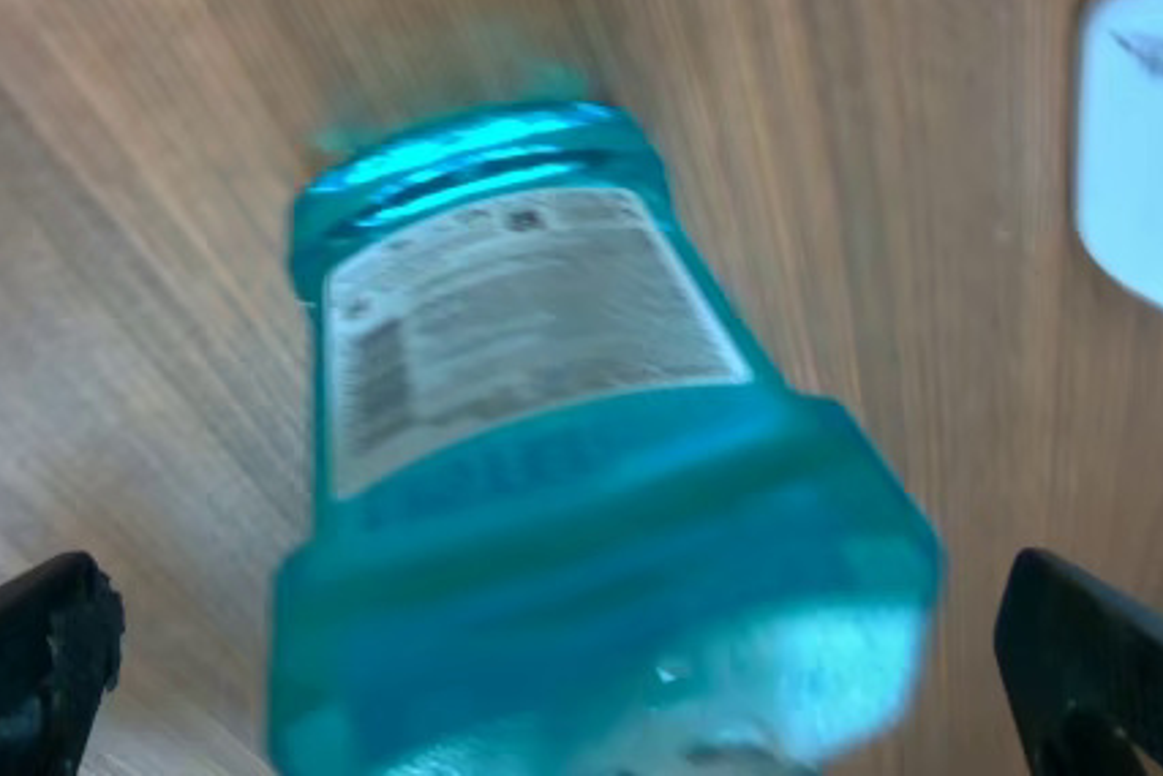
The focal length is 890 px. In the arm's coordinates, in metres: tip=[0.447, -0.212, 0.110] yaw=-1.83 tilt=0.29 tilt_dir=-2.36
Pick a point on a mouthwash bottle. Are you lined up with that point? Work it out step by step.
Mouthwash bottle: pixel (606, 586)
Spot straight below the gripper: (522, 510)
Gap right in the picture ≈ 0.007 m
Gap up in the picture ≈ -0.001 m
Picture right, in the arm's axes = (cos(yaw), sin(yaw)) = (cos(-1.83), sin(-1.83)) = (-0.256, -0.967)
Picture up, in the arm's axes = (-sin(yaw), cos(yaw)) = (0.967, -0.256)
Move = gap right × picture right + gap up × picture up = 0.007 × (-0.256, -0.967) + (-0.001) × (0.967, -0.256) = (-0.003, -0.007) m
New position = tip + move = (0.447, -0.212) + (-0.003, -0.007) = (0.444, -0.219) m
Distance to move = √((-0.003)² + (-0.007)²) = 0.008 m
Lined up (within 0.02 m)? 0.008 < 0.02, so yes
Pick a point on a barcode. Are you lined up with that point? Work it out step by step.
Barcode: pixel (377, 379)
Spot straight below the gripper: (522, 510)
Gap right in the picture ≈ -0.015 m
Gap up in the picture ≈ -0.007 m (measured in the arm's xy plane; from this camera angle, the point appears above the landing spot)
Picture right, in the arm's axes = (cos(yaw), sin(yaw)) = (cos(-1.83), sin(-1.83)) = (-0.256, -0.967)
Picture up, in the arm's axes = (-sin(yaw), cos(yaw)) = (0.967, -0.256)
Move = gap right × picture right + gap up × picture up = -0.015 × (-0.256, -0.967) + (-0.007) × (0.967, -0.256) = (-0.003, 0.016) m
New position = tip + move = (0.447, -0.212) + (-0.003, 0.016) = (0.444, -0.196) m
Distance to move = √((-0.003)² + 0.016²) = 0.016 m
Lined up (within 0.02 m)? 0.016 < 0.02, so yes
